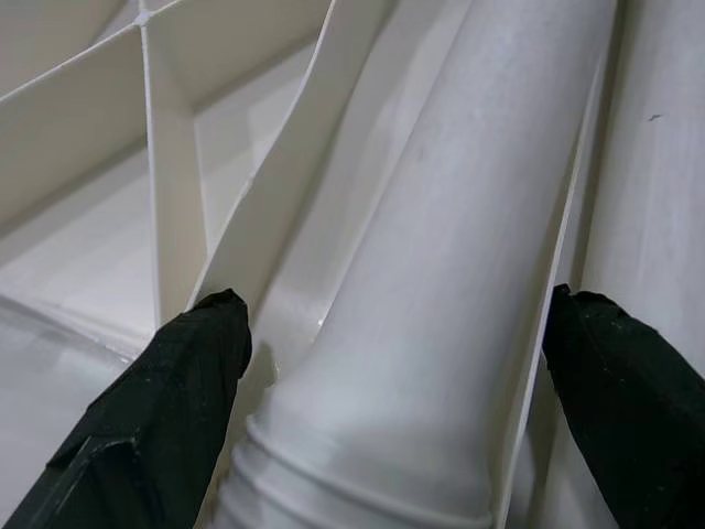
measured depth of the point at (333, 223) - 14 cm
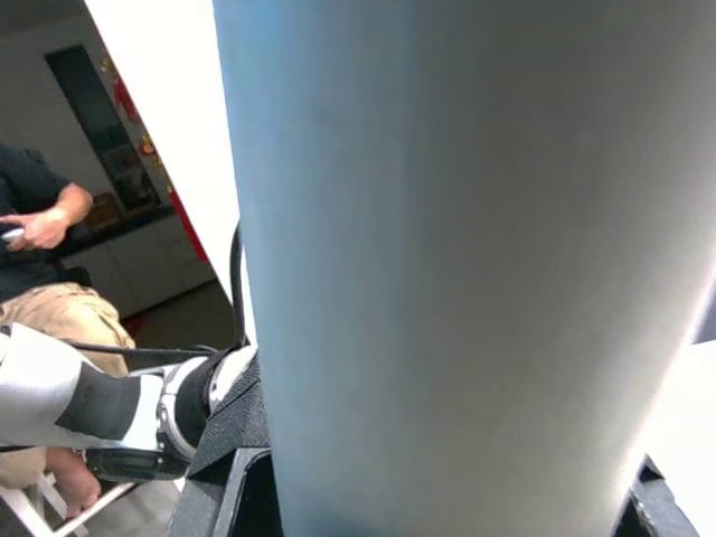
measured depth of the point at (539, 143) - 4 cm
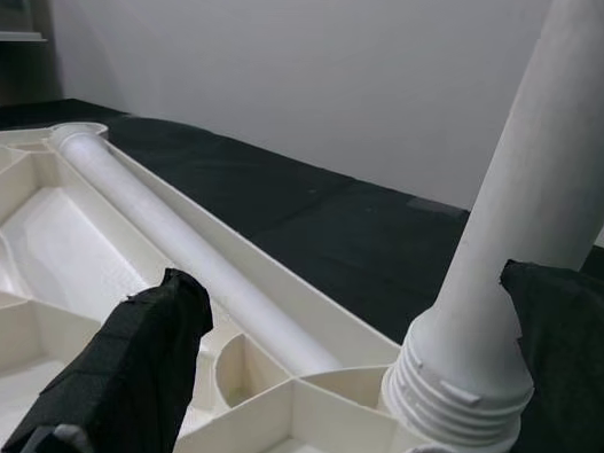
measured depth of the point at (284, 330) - 23 cm
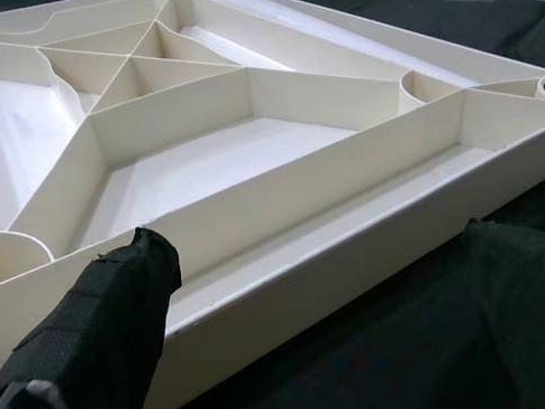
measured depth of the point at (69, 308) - 7 cm
